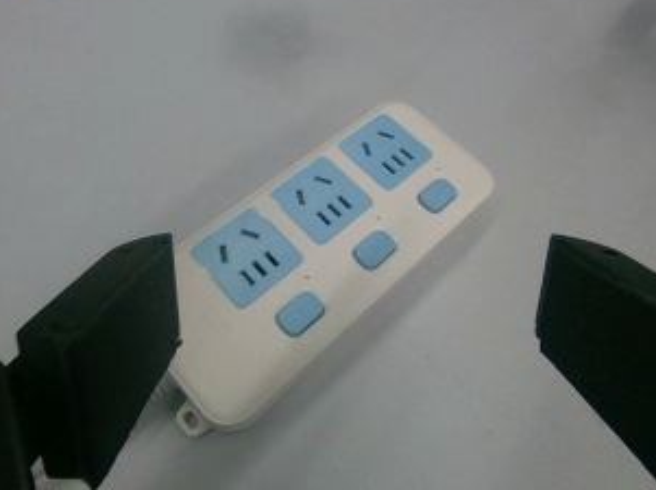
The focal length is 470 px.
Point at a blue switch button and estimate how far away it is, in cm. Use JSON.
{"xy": [436, 197], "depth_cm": 21.4}
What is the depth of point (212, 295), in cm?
18.6
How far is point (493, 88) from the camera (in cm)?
29.3
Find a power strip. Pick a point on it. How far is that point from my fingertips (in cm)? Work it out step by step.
Where the fingertips would meet: at (356, 260), depth ≈ 11.4 cm
Power strip: at (290, 264), depth ≈ 19.4 cm
Forward = object depth − fingertip depth = 19.4 − 11.4 = 8.0 cm
Right of the fingertips ≈ -2.0 cm
Down from the fingertips ≈ 0.7 cm
Total distance = √(forward² + right² + down²) = √(8.0² + (-2.0)² + 0.7²) = 8.3 cm
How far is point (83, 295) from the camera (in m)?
0.075
